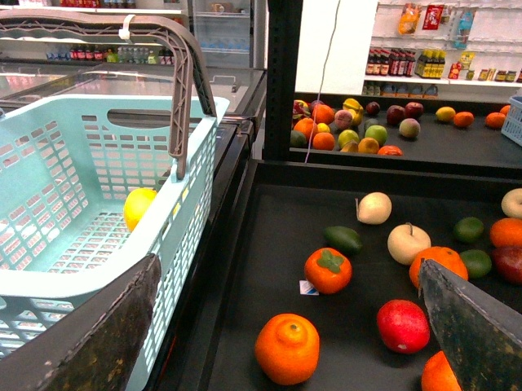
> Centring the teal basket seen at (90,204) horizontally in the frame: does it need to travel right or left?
Right.
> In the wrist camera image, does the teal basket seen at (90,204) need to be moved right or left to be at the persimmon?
Right.
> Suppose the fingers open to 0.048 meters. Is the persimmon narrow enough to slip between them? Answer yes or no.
No.
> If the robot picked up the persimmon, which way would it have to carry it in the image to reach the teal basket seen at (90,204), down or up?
Up.
